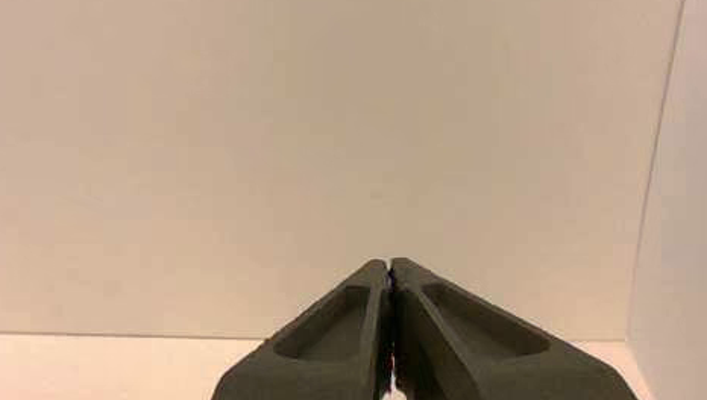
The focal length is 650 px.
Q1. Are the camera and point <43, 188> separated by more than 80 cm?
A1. No

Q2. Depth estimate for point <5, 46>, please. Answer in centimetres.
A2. 54.3 cm

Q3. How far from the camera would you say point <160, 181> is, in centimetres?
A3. 59.6 cm

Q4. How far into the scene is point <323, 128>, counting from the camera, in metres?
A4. 0.568 m

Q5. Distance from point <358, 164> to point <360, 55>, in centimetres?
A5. 10.0 cm

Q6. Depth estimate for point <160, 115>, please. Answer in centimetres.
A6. 56.7 cm

